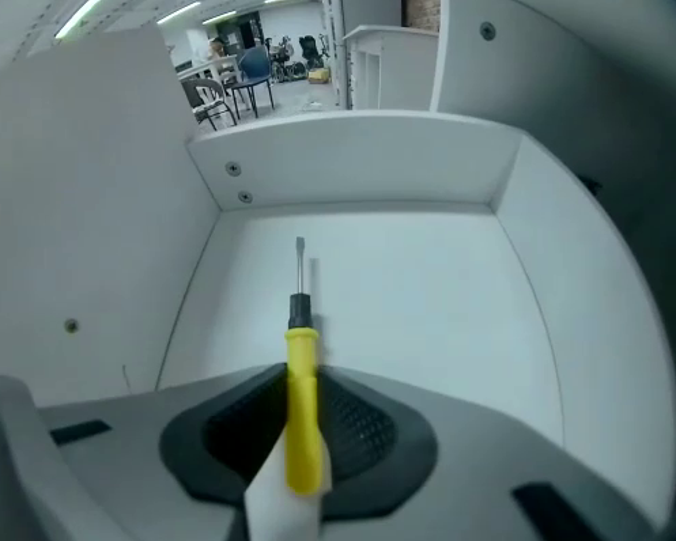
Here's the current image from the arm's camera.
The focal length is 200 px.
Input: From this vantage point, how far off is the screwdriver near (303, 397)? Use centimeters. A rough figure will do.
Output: Estimated at 10 cm.
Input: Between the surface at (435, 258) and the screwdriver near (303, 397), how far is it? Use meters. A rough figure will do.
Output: Close to 0.14 m.
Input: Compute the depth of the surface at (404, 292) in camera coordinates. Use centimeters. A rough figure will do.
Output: Looks like 15 cm.
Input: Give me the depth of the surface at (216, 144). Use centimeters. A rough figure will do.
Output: It's about 14 cm away.
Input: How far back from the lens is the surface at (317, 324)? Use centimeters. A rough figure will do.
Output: 14 cm or so.
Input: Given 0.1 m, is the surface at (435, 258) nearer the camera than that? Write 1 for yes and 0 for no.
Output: 0
